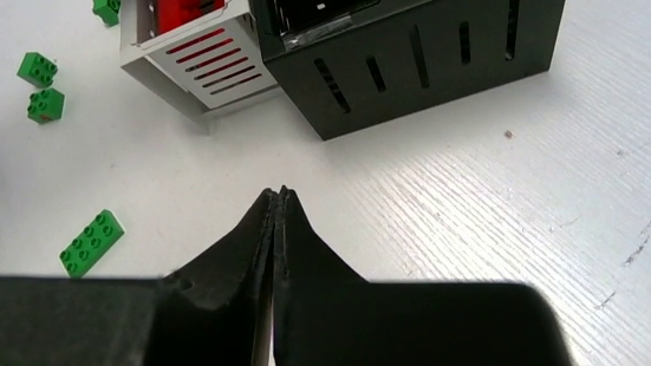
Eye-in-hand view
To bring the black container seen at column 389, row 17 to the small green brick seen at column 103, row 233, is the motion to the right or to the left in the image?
left
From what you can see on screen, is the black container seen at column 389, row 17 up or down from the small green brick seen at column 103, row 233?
up
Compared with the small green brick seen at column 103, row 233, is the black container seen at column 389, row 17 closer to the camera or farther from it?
closer
